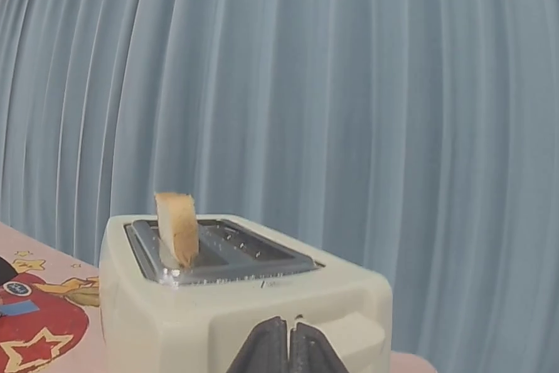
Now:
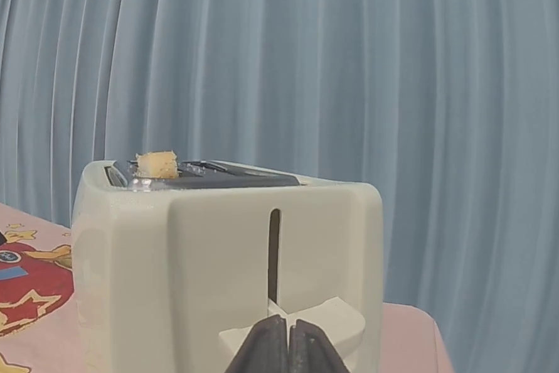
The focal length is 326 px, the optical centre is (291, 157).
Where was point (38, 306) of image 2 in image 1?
[51, 346]
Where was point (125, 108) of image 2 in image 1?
[134, 133]
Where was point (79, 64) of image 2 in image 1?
[89, 86]
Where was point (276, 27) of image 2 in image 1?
[286, 61]
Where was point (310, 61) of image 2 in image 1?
[319, 97]
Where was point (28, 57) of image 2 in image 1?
[39, 74]
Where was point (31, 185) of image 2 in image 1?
[36, 203]
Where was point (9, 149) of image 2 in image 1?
[15, 164]
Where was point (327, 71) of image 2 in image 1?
[336, 108]
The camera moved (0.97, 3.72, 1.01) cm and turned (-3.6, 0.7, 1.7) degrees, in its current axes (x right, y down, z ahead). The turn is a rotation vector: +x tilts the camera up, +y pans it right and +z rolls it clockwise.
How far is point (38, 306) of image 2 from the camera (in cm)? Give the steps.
Same point in image 1: (51, 346)
Lens distortion: too large to triangulate
Depth ~ 27.4 cm
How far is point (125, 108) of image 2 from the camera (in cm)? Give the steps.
Same point in image 1: (134, 133)
Lens distortion: too large to triangulate
Depth ~ 113.1 cm
